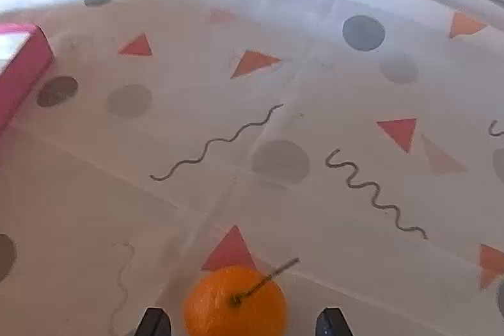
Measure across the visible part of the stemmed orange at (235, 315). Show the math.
Real span ≈ 3.9 cm
Opposite edges: (185, 322), (286, 309)
Span in pixels = sqrt((286 - 185)^2 + (322 - 309)^2) = 102 px
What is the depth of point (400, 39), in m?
0.239
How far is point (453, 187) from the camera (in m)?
0.195
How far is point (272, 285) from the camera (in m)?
0.148
